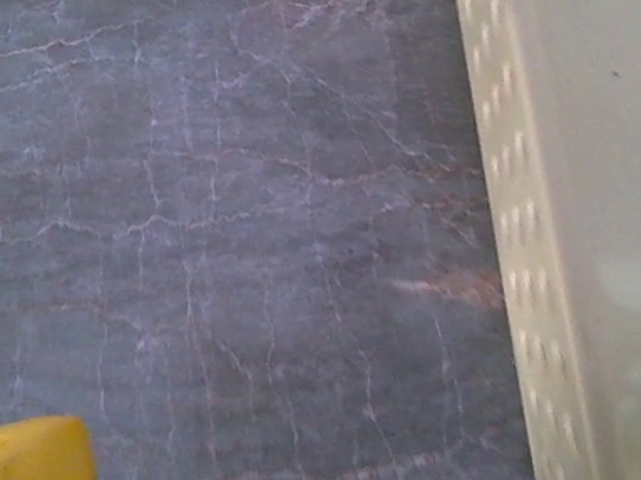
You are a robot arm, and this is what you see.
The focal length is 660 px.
**Where along the depth axis is point (218, 44), counting from the camera?**
7.5 inches

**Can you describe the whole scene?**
Most of the view is a dark grey surface with thin pale veins running across it. Along the right side is a pale, cream-coloured object with a textured rim, only partly in view. A piece of something yellow pokes in at the bottom left corner.

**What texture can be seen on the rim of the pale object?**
The rim has rows of small raised bumps along it.

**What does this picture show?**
It shows a dark grey, marble-like surface with the edge of a pale cream object on the right and part of something yellow in the bottom left corner.

